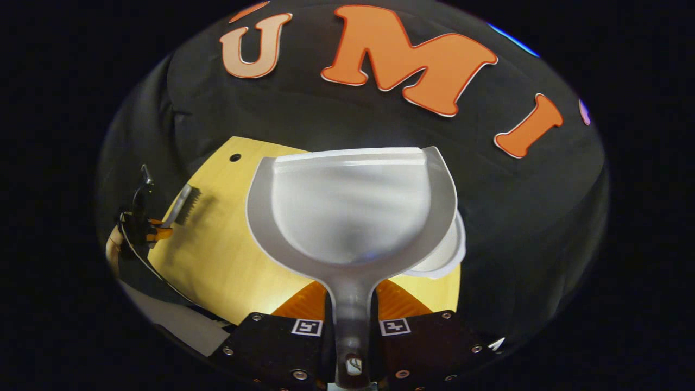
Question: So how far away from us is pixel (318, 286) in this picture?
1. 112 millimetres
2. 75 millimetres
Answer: 1

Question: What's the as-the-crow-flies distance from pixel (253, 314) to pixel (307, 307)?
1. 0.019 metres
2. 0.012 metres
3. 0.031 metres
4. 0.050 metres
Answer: 3

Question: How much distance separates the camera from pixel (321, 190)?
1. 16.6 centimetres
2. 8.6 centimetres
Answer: 1

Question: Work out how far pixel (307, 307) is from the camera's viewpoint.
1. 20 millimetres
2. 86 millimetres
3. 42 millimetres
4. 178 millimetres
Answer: 2

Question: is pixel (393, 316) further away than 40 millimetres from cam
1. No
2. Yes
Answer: 2

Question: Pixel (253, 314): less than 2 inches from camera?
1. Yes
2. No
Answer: 2

